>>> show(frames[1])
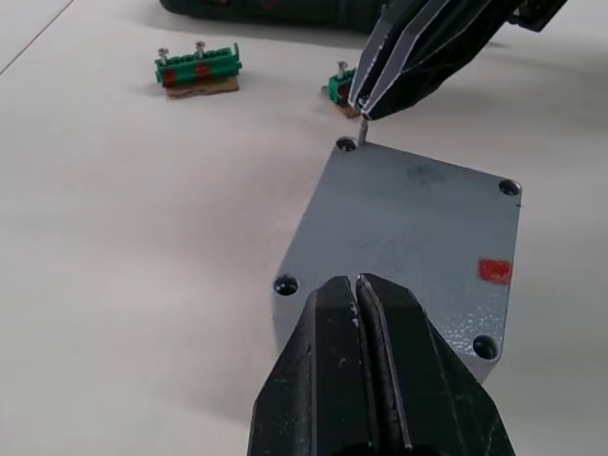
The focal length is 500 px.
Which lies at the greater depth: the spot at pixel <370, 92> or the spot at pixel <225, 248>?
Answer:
the spot at pixel <225, 248>
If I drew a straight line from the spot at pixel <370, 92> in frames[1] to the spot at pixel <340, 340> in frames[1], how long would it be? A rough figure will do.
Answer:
about 12 centimetres
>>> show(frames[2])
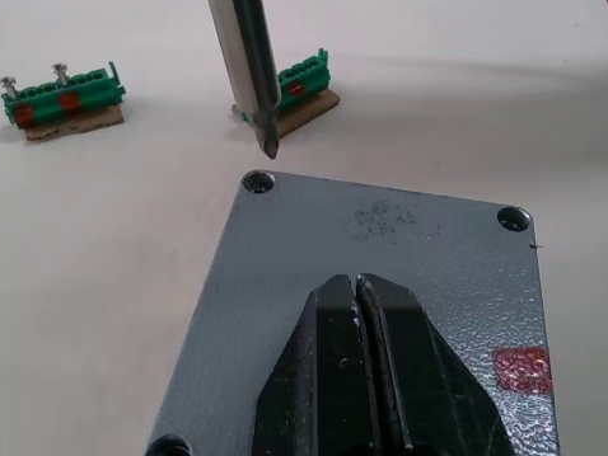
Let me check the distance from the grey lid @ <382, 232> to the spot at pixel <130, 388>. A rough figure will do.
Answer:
about 9 centimetres
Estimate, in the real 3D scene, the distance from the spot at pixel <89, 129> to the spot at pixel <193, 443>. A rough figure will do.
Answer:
about 18 centimetres
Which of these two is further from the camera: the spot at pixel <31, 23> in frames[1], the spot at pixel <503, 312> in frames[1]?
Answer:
the spot at pixel <31, 23> in frames[1]
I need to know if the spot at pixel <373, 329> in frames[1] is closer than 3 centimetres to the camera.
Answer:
no
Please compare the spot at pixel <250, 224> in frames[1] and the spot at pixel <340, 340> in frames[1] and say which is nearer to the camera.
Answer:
the spot at pixel <340, 340> in frames[1]
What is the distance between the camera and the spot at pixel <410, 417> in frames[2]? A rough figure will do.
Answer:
about 6 centimetres
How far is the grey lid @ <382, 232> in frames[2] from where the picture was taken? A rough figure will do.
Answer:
about 12 centimetres
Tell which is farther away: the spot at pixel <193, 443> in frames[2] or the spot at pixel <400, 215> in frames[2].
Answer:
the spot at pixel <400, 215> in frames[2]
